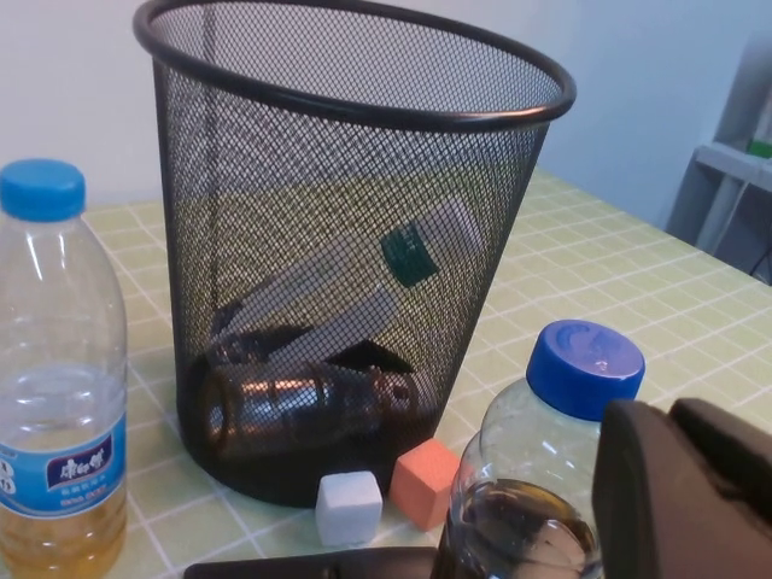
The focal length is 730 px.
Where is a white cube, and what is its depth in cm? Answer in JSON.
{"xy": [350, 503], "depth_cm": 41.8}
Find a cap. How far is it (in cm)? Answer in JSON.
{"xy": [41, 189], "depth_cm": 27.9}
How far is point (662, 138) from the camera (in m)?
1.30
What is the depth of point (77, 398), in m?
0.32
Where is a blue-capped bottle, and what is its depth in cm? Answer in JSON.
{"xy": [63, 314], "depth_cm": 30.5}
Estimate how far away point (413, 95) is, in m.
0.50
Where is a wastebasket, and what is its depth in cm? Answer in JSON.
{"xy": [352, 144], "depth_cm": 31.3}
